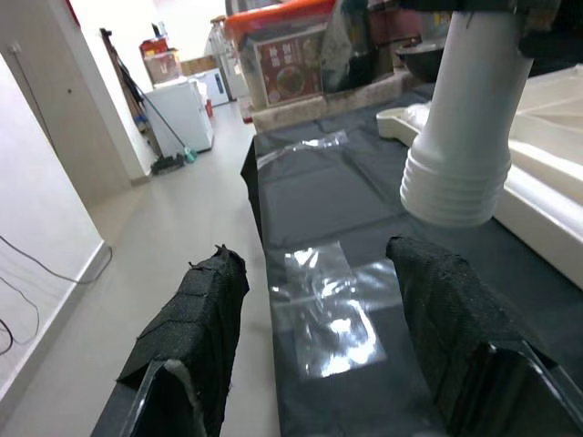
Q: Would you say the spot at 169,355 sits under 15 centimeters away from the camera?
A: yes
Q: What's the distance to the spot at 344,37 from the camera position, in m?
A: The camera is 1.17 meters from the spot at 344,37.
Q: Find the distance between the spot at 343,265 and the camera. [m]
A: It's roughly 0.33 meters from the lens.
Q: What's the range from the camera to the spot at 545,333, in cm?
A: It's about 22 centimeters away.
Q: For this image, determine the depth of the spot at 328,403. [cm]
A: About 21 centimeters.
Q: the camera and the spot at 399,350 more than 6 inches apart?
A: yes
